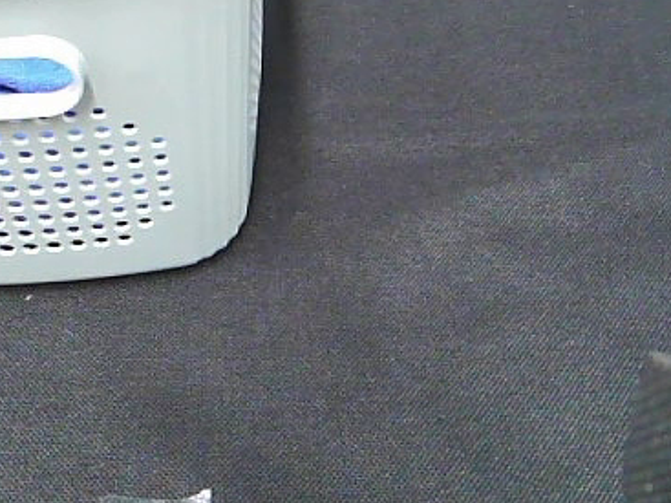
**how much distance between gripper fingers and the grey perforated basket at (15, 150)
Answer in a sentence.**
The gap between the jaw tips and the grey perforated basket at (15, 150) is about 248 millimeters.

